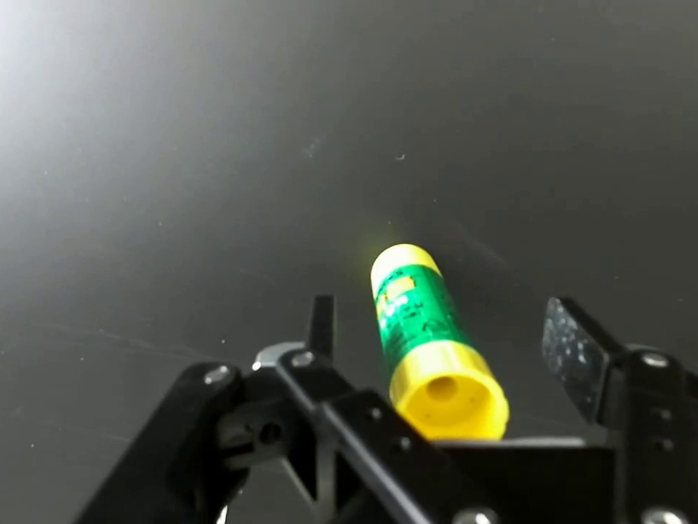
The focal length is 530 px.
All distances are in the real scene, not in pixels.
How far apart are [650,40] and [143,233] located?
227 millimetres

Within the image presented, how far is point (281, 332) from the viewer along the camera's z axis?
0.840 ft

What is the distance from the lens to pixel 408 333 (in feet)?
0.556

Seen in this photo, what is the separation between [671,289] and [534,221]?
7.6 centimetres

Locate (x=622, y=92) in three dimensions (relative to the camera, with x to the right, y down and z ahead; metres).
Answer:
(0.113, -0.070, 0.220)

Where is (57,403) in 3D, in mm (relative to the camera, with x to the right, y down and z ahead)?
(-147, 72, 269)

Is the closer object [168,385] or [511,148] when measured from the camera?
[511,148]

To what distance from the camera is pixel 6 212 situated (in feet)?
0.774

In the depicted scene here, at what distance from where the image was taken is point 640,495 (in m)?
0.073

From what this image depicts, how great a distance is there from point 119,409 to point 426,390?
0.608ft

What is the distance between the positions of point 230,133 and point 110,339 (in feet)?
0.383

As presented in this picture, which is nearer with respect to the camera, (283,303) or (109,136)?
(109,136)

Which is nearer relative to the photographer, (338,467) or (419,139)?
(338,467)

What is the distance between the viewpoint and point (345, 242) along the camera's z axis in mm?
241

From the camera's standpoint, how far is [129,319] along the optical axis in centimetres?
25.4

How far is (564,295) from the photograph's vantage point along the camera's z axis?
25.1 centimetres

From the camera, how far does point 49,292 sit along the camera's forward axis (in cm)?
24.9

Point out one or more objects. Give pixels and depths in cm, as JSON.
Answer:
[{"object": "upright glue stick", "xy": [416, 313], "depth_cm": 17.8}]
